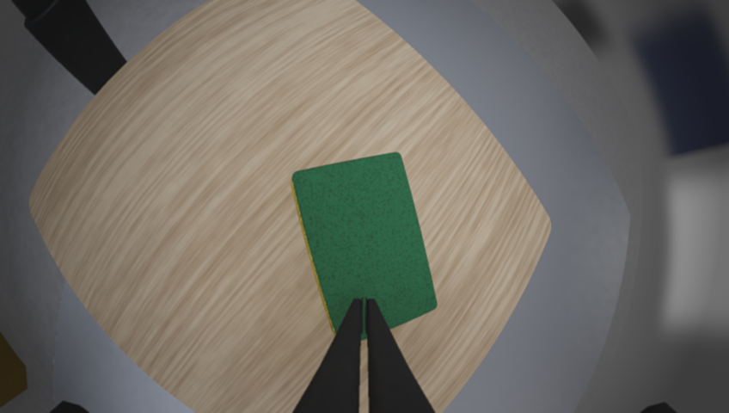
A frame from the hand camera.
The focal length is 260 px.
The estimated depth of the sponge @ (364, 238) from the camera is one hundred fifty-five millimetres.
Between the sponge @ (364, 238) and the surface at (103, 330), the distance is two hundred eighteen millimetres.
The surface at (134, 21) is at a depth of seven hundred seventy-six millimetres.
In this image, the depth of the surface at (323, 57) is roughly one hundred eighty-six millimetres.
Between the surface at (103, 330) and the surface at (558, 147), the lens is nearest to the surface at (103, 330).
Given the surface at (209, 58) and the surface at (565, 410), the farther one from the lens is the surface at (565, 410).
